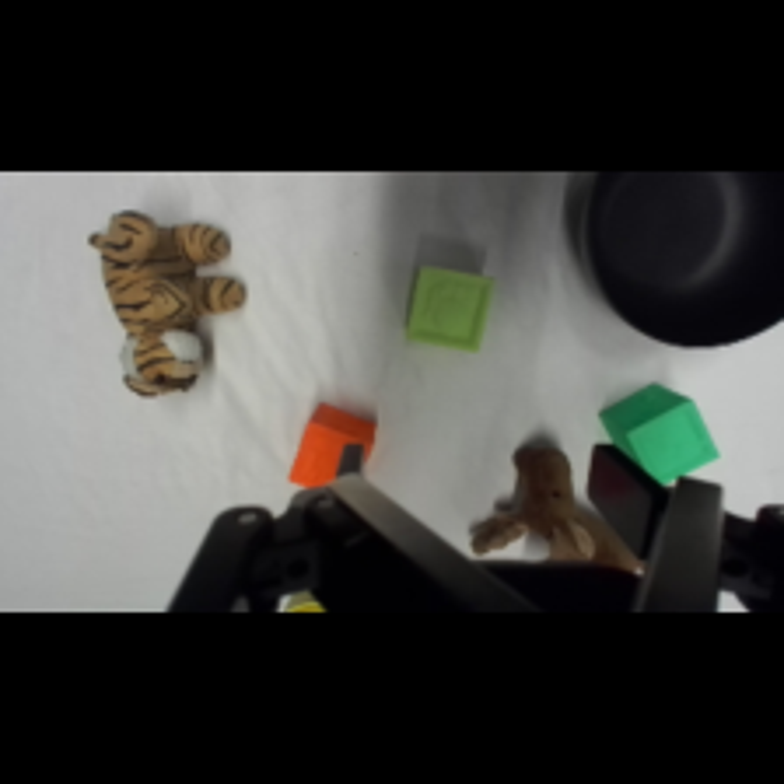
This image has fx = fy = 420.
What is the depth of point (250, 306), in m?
0.36
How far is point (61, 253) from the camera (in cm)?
35.2
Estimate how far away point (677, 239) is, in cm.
33.9
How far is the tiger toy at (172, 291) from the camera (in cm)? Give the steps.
Real size ≈ 11.8 cm
Edges: (155, 221), (195, 377)
Apparent size = √((195 − 155)² + (377 − 221)²) = 161 px
Distance = focal length × real size ÷ apparent size = 420 × 11.8 ÷ 161 = 30.8 cm
